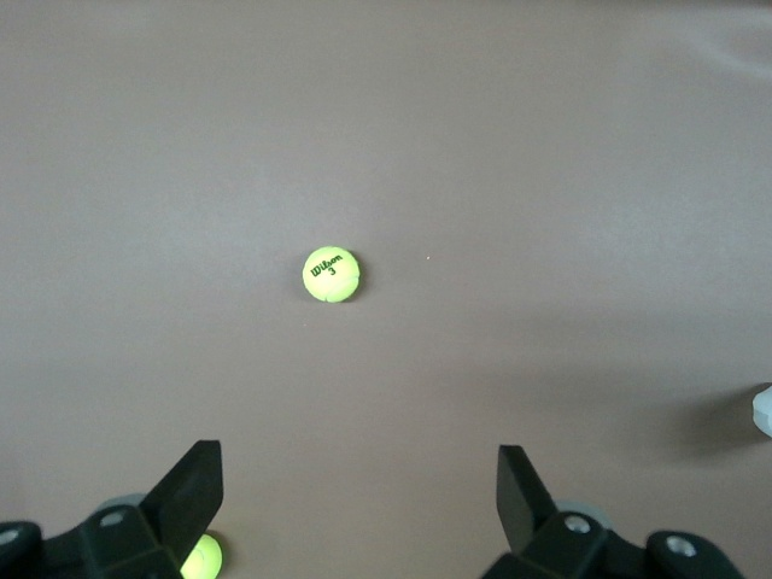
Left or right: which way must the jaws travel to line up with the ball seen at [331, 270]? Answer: left
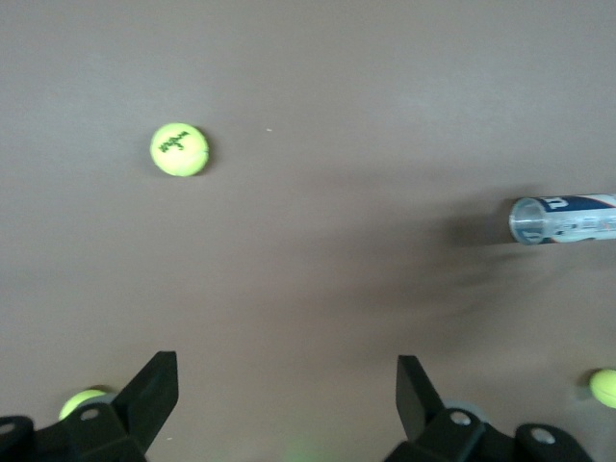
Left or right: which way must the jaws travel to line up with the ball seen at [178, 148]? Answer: left
